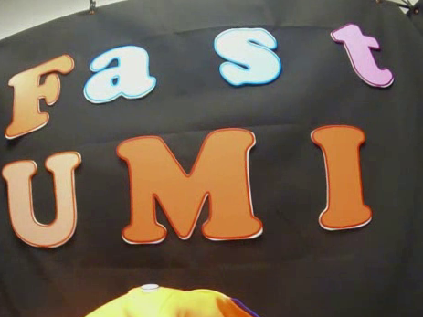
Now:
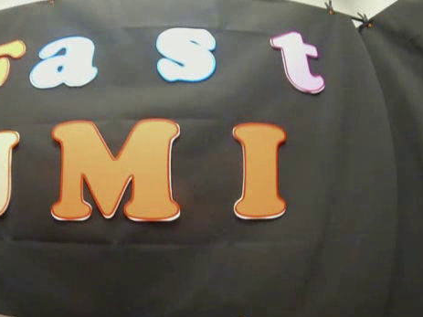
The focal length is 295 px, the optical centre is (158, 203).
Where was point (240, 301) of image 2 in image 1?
[328, 316]
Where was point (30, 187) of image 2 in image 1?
[97, 210]
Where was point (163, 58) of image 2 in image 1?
[225, 62]
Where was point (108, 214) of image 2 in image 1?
[184, 235]
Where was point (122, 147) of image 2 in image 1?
[195, 161]
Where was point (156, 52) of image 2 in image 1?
[216, 56]
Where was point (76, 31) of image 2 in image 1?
[125, 40]
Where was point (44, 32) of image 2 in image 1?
[91, 44]
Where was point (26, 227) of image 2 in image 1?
[96, 252]
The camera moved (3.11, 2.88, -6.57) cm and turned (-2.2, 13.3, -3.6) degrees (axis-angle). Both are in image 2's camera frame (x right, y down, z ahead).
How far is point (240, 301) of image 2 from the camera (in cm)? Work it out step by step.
Same point in image 1: (328, 316)
Lens distortion: too large to triangulate
Depth ≈ 81.5 cm
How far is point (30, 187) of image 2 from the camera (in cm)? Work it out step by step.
Same point in image 1: (97, 210)
Lens distortion: too large to triangulate
Depth ≈ 82.1 cm
